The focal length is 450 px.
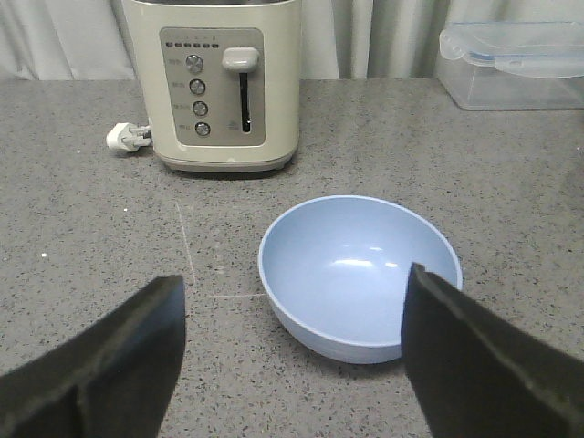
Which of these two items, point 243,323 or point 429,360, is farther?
point 243,323

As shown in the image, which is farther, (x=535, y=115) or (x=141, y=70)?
(x=535, y=115)

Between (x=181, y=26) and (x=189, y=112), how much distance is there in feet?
0.25

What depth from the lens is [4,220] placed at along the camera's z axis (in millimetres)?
409

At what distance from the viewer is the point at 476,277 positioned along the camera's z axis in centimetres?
36.2

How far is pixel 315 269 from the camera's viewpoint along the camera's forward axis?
351 millimetres

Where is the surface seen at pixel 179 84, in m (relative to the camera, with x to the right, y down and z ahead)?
(-0.098, -0.099, 0.389)

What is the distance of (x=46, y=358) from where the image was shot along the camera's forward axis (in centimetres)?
7.2

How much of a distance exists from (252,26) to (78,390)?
0.34 meters

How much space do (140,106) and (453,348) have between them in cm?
56.9

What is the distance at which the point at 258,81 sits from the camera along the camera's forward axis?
0.39 metres

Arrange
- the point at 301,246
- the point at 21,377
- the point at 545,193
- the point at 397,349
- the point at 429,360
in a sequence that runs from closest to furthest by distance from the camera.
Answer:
the point at 21,377
the point at 429,360
the point at 397,349
the point at 301,246
the point at 545,193

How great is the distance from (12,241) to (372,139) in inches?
14.94

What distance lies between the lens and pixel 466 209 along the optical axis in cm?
42.8

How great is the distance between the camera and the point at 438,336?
0.09 meters

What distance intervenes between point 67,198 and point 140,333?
0.40m

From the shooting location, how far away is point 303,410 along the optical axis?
0.28 meters

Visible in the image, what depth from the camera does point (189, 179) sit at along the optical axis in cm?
46.1

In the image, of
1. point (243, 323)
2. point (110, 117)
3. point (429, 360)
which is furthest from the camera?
point (110, 117)

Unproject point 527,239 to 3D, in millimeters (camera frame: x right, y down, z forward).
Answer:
(206, 36, 396)

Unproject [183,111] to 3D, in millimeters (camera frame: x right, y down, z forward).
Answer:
(-98, -78, 405)

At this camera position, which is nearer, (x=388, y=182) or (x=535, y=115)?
(x=388, y=182)

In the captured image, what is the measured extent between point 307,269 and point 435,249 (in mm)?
96
